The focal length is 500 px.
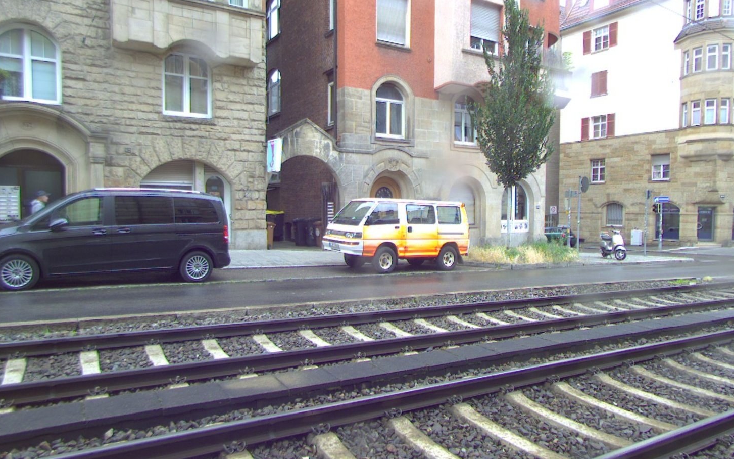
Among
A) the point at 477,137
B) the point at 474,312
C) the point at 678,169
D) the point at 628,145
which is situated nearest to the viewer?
the point at 474,312

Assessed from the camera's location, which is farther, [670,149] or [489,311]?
[670,149]

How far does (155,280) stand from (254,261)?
3487 millimetres

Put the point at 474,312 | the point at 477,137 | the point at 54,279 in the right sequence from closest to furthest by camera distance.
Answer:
the point at 474,312 < the point at 54,279 < the point at 477,137

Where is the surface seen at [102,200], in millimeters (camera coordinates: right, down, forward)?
(-5214, -539, 9685)

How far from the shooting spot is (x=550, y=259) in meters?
16.8

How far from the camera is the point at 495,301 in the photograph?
8.98 m

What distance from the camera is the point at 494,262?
621 inches

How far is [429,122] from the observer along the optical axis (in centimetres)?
1993

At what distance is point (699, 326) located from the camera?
773 centimetres

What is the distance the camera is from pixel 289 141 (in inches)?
656

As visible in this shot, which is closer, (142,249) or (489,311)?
(489,311)

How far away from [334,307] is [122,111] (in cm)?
983

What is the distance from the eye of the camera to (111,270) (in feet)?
32.1

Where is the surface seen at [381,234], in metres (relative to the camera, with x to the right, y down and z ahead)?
(0.38, 0.13, 13.20)

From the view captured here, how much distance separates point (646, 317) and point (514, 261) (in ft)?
27.3

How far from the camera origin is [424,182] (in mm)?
19842

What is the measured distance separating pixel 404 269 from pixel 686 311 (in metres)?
6.70

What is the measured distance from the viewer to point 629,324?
277 inches

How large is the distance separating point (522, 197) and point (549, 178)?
24433 millimetres

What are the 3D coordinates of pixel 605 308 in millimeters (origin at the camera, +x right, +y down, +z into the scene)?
(4394, 1395, 9304)

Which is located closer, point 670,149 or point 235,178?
point 235,178

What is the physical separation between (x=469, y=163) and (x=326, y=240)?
9.84m
